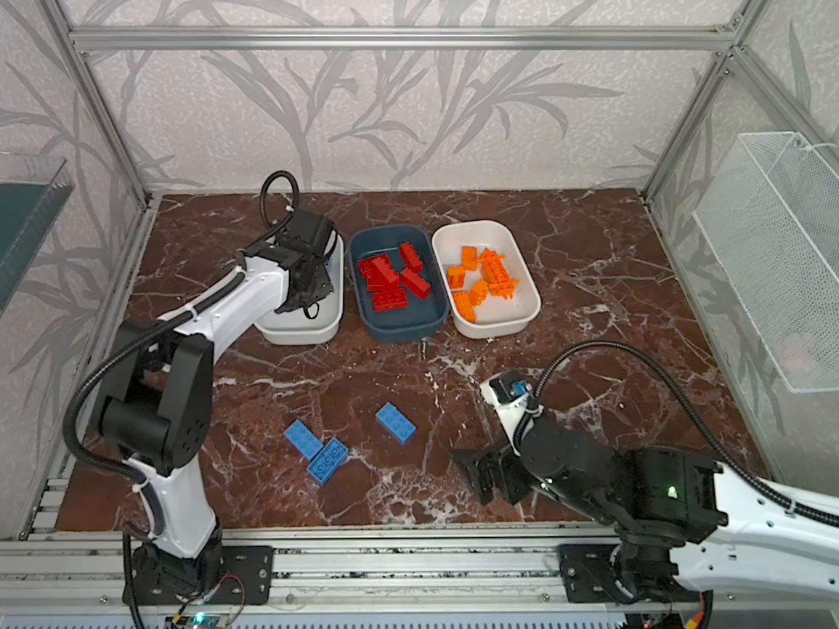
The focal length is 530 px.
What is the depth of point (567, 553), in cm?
76.4
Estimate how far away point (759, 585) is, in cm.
57.0
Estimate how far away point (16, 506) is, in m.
0.85
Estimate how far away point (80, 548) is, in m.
0.79
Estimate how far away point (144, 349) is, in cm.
53.0
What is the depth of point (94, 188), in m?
1.09
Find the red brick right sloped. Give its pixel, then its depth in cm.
(375, 282), 105.0 cm
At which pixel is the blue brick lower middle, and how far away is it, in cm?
(309, 446), 85.4 cm
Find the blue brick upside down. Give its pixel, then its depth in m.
(325, 464), 0.828 m
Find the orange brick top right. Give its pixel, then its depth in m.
(468, 256), 1.097 m
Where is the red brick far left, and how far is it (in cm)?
(420, 287), 103.6 cm
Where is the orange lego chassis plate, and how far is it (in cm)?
(495, 275), 103.4 cm
